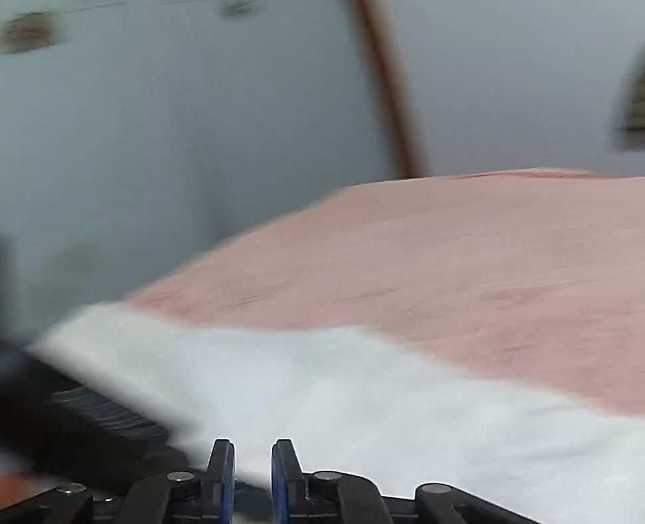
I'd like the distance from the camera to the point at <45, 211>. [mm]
793

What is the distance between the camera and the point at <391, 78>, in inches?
62

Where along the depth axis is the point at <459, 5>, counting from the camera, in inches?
53

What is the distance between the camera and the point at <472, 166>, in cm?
156

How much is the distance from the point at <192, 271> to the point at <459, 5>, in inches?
50

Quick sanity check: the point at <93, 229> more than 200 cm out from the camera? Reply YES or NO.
NO

